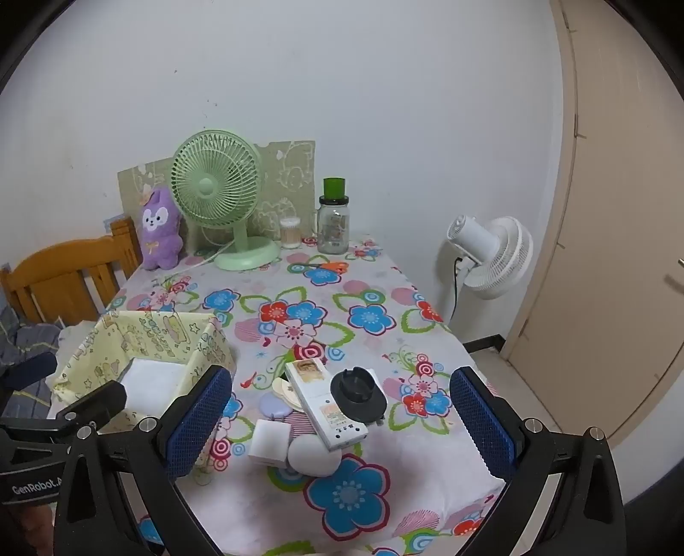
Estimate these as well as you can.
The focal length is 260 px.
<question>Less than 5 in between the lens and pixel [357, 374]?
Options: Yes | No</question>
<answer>No</answer>
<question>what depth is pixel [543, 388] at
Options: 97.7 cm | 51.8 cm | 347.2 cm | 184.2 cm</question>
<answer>97.7 cm</answer>
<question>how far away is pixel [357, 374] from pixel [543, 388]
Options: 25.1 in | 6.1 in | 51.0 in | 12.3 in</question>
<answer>51.0 in</answer>
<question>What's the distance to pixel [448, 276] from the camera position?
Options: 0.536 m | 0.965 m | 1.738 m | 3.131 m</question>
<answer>0.965 m</answer>
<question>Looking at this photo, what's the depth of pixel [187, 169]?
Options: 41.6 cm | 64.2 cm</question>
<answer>41.6 cm</answer>
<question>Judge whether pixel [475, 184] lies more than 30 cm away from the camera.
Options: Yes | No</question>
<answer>Yes</answer>
